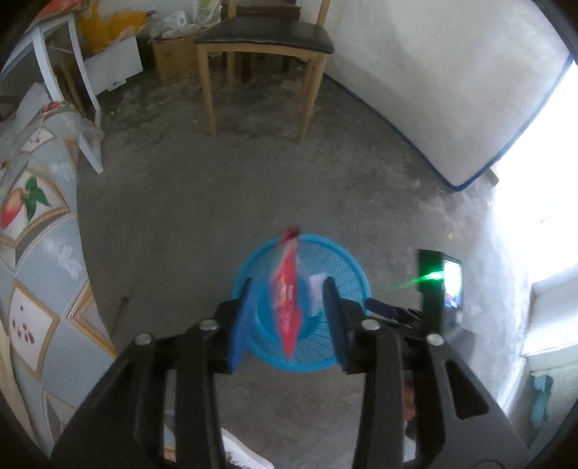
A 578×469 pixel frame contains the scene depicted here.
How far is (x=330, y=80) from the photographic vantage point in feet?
3.597

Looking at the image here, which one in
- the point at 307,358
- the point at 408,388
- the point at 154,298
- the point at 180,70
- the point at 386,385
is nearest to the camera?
the point at 386,385

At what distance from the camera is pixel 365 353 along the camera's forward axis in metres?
0.072

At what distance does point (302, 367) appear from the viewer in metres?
0.333

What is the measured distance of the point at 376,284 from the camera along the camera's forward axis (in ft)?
2.073

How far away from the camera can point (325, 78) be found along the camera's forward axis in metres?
1.114

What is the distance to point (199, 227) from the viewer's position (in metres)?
0.622

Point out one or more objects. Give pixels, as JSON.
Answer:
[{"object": "round blue mesh basket", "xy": [340, 249]}, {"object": "dark seat", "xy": [264, 36]}, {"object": "red snack wrapper", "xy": [287, 307]}, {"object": "fruit-print tablecloth", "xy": [36, 217]}]

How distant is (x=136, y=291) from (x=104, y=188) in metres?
0.446

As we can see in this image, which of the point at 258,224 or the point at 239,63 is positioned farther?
the point at 239,63

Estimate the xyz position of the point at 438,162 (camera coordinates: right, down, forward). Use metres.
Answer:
(0.731, -0.333, 0.881)

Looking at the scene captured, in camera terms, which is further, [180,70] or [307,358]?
[180,70]

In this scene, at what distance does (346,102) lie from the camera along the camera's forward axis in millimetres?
1018

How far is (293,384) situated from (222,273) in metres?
0.362

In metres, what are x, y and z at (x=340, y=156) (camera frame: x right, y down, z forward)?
(0.197, -0.287, 0.827)

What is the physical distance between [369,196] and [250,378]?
2.312ft

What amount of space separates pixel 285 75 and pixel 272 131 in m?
0.551

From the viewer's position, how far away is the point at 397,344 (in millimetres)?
68
